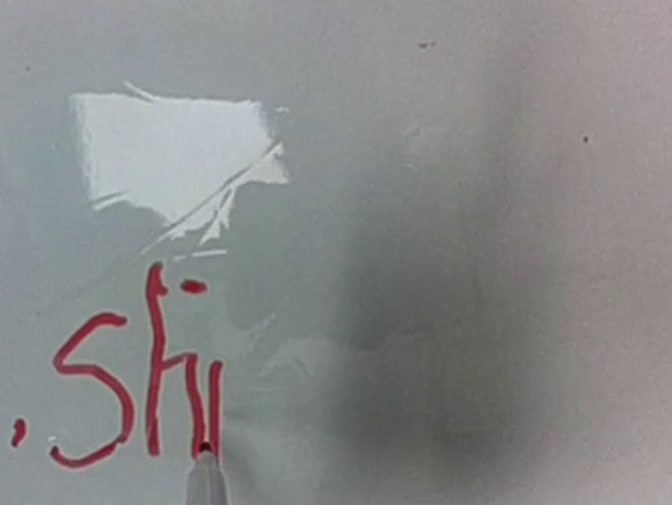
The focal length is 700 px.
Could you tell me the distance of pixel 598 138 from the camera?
0.14 m

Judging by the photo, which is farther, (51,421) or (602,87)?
(51,421)

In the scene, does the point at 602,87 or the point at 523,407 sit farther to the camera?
the point at 523,407

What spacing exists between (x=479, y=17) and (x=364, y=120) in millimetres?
32

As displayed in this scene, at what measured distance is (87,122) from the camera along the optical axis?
141 millimetres

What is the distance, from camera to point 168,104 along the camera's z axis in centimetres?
14.1

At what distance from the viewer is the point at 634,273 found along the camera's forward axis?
15.1cm

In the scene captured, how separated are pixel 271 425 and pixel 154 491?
0.04 m

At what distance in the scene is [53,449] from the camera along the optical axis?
164 mm

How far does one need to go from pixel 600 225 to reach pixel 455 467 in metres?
0.07

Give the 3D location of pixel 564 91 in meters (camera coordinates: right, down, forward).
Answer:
(0.049, -0.034, 0.140)

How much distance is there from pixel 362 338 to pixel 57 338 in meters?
0.07

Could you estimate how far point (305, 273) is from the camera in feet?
0.50

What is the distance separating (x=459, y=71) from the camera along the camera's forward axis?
5.49 inches

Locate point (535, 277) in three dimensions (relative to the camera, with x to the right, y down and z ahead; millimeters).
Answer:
(45, 5, 151)

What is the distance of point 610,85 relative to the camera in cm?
14.0

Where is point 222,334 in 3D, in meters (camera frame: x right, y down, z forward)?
(-0.025, 0.018, 0.155)

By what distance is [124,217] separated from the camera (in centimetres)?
14.7

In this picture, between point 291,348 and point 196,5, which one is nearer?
point 196,5

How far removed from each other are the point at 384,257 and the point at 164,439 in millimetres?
70

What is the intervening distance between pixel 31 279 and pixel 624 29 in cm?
14.4
